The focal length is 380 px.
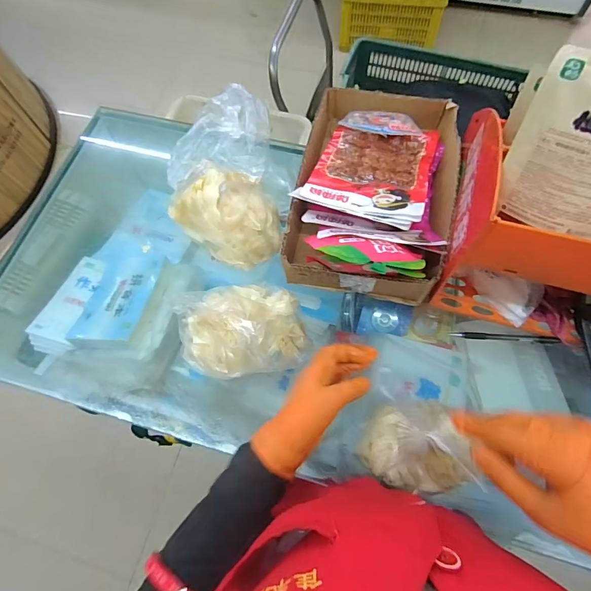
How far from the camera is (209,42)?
2.413 meters

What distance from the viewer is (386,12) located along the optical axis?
6.528ft

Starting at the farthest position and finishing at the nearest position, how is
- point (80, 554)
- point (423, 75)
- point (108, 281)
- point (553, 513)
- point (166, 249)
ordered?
point (80, 554), point (423, 75), point (166, 249), point (108, 281), point (553, 513)

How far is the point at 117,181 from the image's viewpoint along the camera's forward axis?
104.4cm

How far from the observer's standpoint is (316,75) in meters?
1.365

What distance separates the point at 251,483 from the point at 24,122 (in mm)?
1997

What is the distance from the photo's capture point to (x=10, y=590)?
1342 mm

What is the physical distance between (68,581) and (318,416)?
1656mm

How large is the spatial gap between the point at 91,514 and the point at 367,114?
1801 millimetres

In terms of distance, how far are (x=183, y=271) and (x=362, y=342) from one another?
370 mm

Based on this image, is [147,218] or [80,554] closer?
[147,218]

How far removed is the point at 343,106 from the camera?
0.701m

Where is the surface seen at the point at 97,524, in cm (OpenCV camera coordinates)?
(-81.1, 93.8, 157.7)

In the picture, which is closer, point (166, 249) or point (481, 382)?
point (481, 382)

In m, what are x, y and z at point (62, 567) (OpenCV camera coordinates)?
(-0.881, 1.031, 1.456)

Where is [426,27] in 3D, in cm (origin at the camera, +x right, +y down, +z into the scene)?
(68.3, -140.4, 201.4)

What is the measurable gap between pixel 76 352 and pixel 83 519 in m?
1.295

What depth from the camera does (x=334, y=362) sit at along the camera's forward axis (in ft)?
1.456

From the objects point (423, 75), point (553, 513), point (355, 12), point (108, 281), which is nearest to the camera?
point (553, 513)

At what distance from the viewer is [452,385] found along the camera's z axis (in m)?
0.596

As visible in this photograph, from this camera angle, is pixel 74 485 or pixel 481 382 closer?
pixel 481 382

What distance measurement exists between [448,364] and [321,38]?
1185 mm

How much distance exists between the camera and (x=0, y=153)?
1.616m
